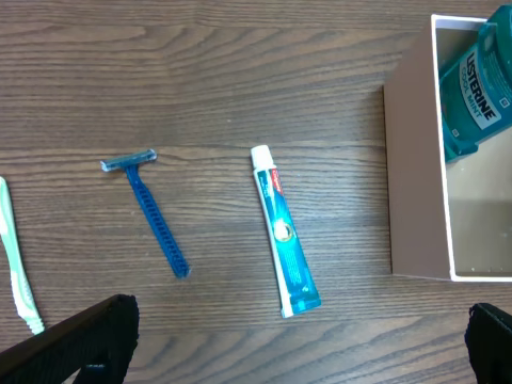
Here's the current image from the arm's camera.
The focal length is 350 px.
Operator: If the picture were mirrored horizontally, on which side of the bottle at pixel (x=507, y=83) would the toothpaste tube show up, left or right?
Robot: Right.
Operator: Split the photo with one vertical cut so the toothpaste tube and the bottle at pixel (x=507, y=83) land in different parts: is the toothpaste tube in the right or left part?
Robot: Left.
